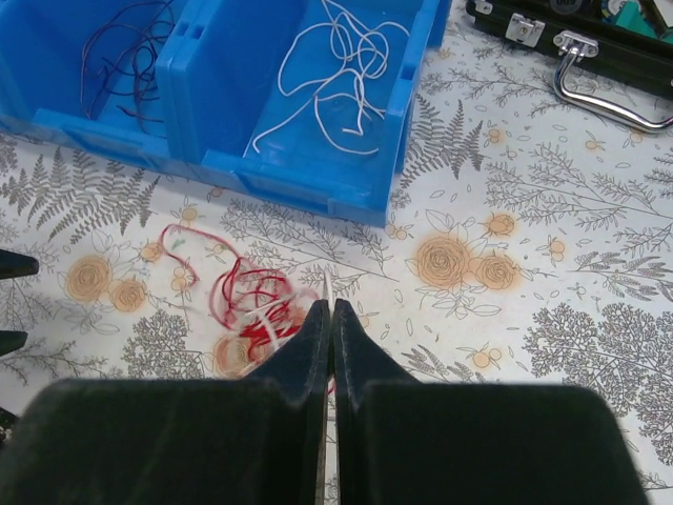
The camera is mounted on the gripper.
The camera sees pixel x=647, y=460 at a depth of 10.6 inches.
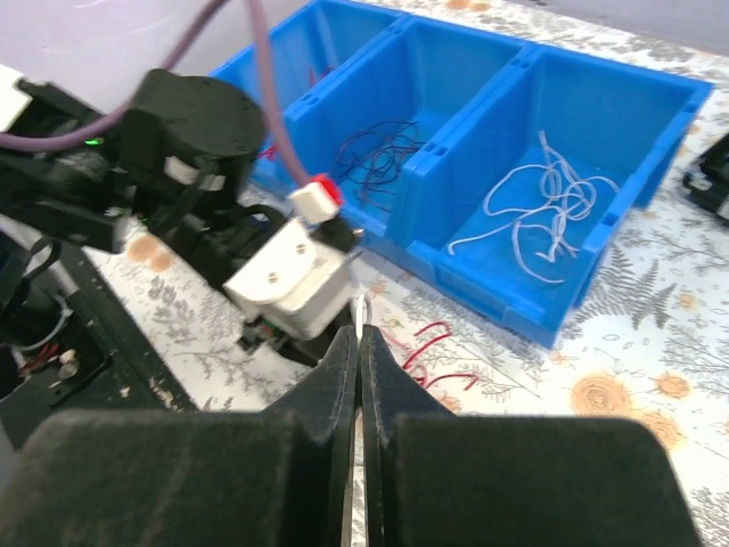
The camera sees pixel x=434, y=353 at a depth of 15.4 inches.
